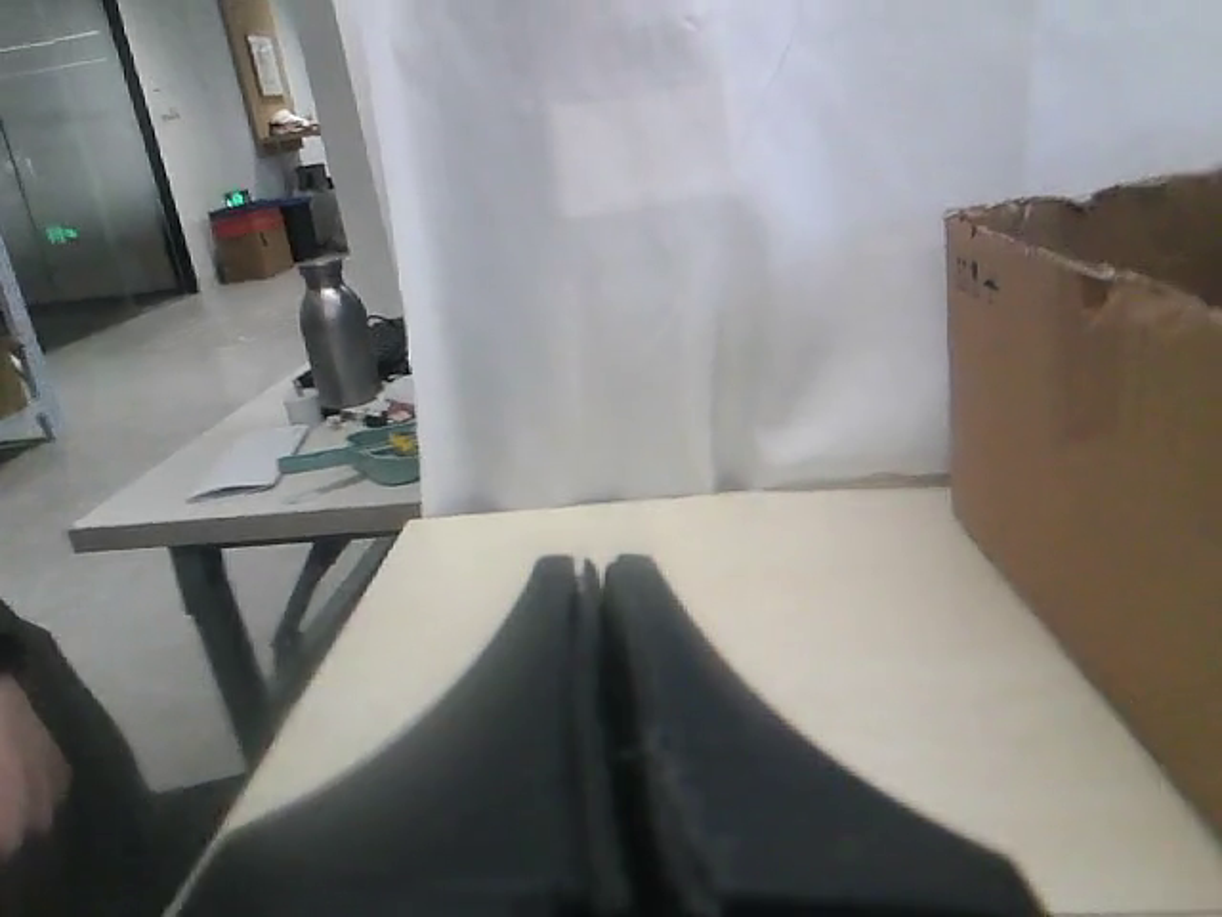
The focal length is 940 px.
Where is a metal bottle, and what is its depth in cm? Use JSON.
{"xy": [346, 381], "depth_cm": 99.2}
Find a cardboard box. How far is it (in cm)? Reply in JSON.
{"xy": [252, 239], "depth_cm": 541.2}
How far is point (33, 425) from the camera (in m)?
3.437
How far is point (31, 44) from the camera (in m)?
4.639
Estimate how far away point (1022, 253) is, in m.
0.443
